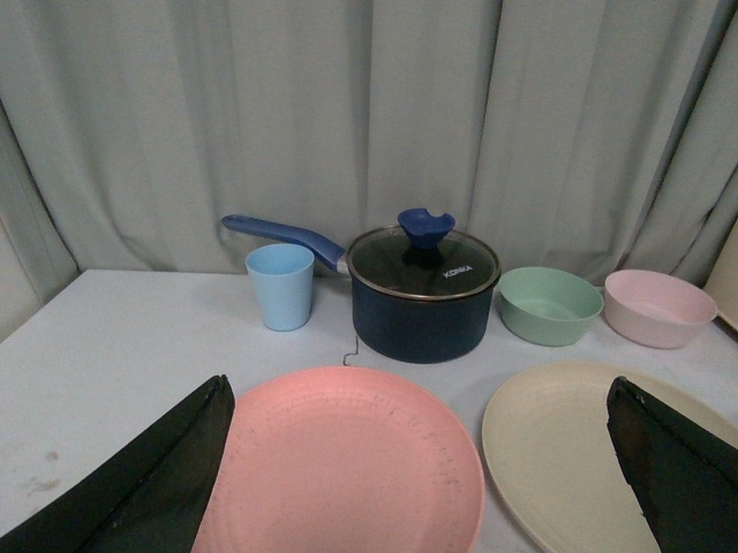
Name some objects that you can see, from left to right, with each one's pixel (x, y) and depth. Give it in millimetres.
1. light blue cup: [280, 274], 555 mm
2. pink plate: [322, 460], 387 mm
3. dark blue saucepan: [413, 355], 494 mm
4. green bowl: [541, 305], 595 mm
5. gray curtain: [588, 138], 521 mm
6. pink bowl: [648, 308], 600 mm

